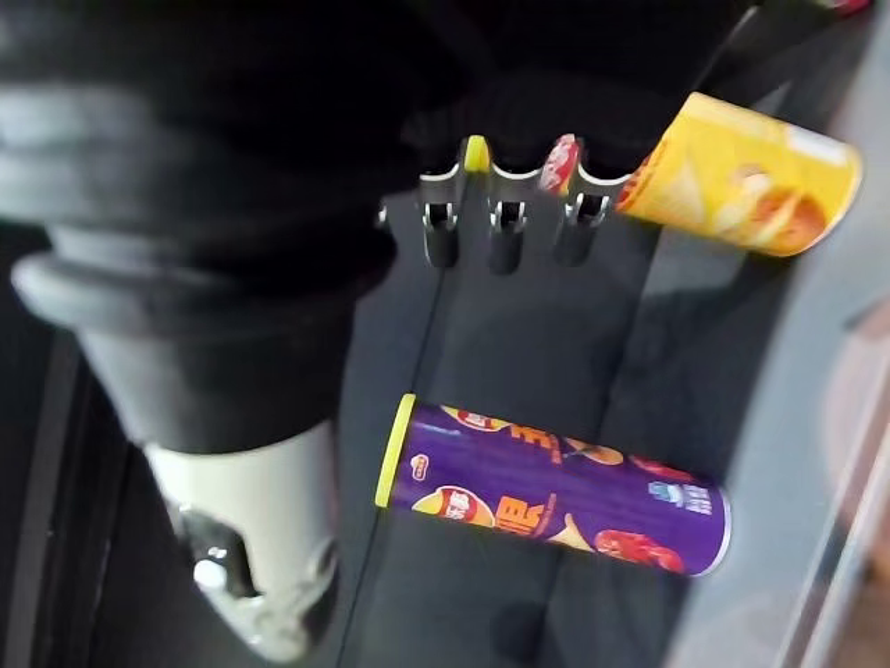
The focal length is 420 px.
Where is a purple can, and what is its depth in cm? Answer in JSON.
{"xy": [467, 466], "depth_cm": 20.9}
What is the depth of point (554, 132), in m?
0.073
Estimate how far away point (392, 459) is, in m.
0.206
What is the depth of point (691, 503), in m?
0.225
